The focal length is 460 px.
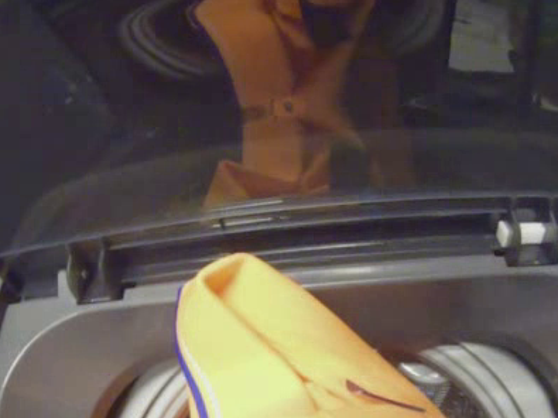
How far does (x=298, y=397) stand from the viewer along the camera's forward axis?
0.126 m

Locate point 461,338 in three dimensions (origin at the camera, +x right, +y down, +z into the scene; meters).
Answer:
(0.105, 0.080, 0.240)

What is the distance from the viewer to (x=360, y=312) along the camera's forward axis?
0.752 ft

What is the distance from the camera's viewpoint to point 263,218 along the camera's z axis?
0.224 meters

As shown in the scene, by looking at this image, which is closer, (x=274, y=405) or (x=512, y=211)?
(x=274, y=405)

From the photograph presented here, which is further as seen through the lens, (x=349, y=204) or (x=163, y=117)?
(x=349, y=204)

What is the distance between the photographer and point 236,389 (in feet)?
0.438

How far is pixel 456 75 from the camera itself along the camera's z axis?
6.83 inches

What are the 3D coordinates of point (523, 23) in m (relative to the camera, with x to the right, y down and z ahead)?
(0.091, -0.093, 0.153)

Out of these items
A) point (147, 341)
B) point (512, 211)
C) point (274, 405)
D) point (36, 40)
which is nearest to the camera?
point (274, 405)

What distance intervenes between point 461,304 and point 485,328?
1.15 inches

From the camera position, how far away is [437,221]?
8.73 inches

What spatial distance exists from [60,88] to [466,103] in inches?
6.58

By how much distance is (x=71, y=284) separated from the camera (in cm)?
21.9

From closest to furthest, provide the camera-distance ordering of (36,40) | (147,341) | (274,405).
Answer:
(274,405), (36,40), (147,341)

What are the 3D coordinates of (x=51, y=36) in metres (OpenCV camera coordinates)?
(-0.089, -0.088, 0.160)

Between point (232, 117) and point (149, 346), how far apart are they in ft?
0.486

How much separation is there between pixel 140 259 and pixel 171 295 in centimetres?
3.1

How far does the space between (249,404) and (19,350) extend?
150mm

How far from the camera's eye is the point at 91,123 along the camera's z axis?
19.1 centimetres

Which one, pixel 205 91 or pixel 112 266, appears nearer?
pixel 205 91

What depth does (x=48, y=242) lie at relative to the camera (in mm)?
230

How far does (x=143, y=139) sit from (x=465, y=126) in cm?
13.7
